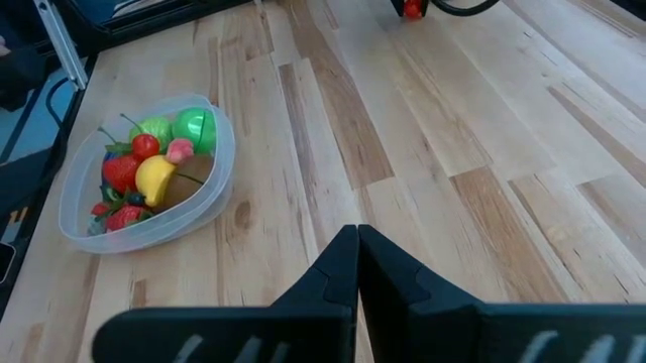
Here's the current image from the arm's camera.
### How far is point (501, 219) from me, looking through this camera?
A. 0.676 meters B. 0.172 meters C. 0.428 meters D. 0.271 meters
D

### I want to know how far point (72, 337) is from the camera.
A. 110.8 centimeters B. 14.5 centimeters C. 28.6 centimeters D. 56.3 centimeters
C

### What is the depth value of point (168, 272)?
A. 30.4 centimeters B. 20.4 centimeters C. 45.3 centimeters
A

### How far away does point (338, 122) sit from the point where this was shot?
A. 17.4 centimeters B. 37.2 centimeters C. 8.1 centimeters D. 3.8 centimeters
B

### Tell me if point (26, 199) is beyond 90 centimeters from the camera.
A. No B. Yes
A

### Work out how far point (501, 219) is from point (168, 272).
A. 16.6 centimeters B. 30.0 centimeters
B

